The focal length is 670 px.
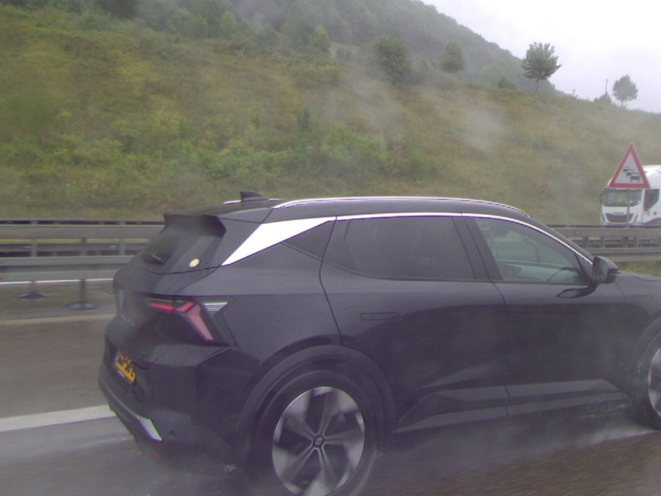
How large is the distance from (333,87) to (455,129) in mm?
11264

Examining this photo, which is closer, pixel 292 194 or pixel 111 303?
pixel 111 303

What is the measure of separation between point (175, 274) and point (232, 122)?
4045cm

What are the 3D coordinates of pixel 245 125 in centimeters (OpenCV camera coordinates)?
(-530, -742, 4186)

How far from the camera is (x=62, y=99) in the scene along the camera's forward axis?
38089 mm

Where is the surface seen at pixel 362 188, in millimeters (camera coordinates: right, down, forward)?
(1913, -3455, 40177)

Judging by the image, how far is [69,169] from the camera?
32.8 meters

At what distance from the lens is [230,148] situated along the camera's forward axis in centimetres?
3928

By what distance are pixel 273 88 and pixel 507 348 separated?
51.5 metres

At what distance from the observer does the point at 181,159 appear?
37.3m

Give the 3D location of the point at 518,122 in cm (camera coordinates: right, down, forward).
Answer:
(1873, -1206, 6561)

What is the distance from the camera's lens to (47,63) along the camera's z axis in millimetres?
45652

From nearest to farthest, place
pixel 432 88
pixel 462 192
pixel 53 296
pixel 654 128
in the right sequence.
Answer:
pixel 53 296, pixel 654 128, pixel 462 192, pixel 432 88

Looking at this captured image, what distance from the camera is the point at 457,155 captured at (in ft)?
169

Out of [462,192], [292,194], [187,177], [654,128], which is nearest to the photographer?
[654,128]

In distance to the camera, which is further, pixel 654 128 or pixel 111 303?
pixel 654 128

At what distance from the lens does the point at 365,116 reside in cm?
5424

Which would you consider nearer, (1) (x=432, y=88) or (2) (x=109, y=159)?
(2) (x=109, y=159)

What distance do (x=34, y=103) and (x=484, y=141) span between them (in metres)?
35.3

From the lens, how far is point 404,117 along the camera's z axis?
56.4 metres

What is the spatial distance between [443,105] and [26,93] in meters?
38.5

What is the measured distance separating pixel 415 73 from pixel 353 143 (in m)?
28.0

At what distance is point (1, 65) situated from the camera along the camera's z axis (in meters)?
43.4
